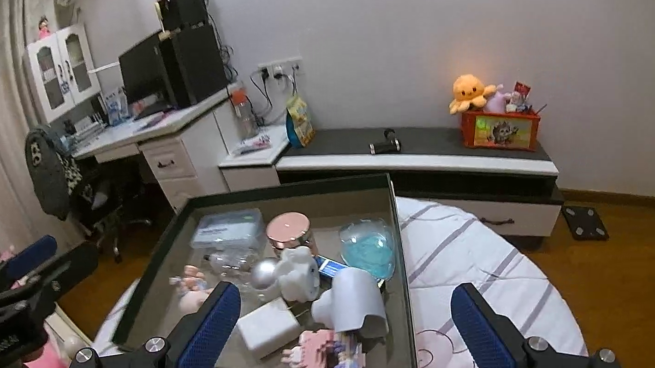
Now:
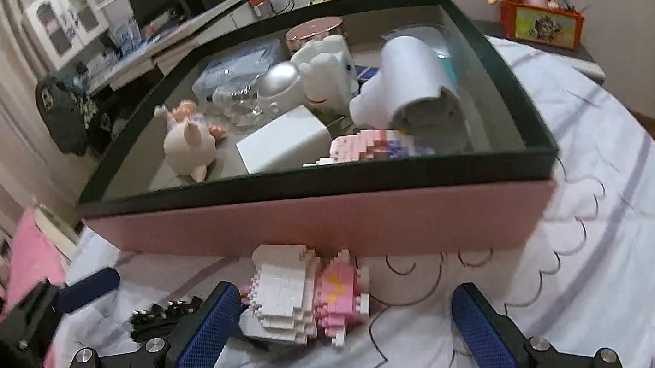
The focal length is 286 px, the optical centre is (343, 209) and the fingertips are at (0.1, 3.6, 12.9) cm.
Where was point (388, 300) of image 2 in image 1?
out of view
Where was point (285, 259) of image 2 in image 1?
out of view
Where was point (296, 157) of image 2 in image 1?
[277, 341]
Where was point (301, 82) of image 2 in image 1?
[280, 283]
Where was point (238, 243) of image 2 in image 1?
out of view
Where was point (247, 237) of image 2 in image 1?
out of view
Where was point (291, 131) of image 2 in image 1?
[273, 322]
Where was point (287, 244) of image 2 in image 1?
out of view
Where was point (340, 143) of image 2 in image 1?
[305, 338]
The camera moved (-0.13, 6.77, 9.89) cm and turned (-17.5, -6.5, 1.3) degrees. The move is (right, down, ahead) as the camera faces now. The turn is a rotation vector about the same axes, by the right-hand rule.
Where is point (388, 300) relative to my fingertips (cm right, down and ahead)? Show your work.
Same point in image 1: out of view, so can't triangulate
Estimated depth ≈ 11.5 cm
Right of the camera ≈ 1.9 cm
Down from the camera ≈ 3.8 cm
From the fingertips = (right, down, depth) − fingertips = (1.9, 3.8, 11.5) − (0.1, 3.6, 12.9) = (1.8, 0.2, -1.4) cm
Would the fingertips close on that exact spot? yes
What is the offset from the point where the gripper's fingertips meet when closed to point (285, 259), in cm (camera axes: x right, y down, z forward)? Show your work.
Same point in image 1: out of view, so can't triangulate
Estimated depth ≈ 11.2 cm
Right of the camera = (x − centre x) × depth / focal length = (285 − 343) × 11.2 / 286 = -2.3 cm
Down from the camera = (y − centre y) × depth / focal length = (259 − 209) × 11.2 / 286 = 2.0 cm
From the fingertips = (right, down, depth) − fingertips = (-2.3, 2.0, 11.2) − (0.1, 3.6, 12.9) = (-2.4, -1.6, -1.7) cm
Would the fingertips close on that exact spot? no
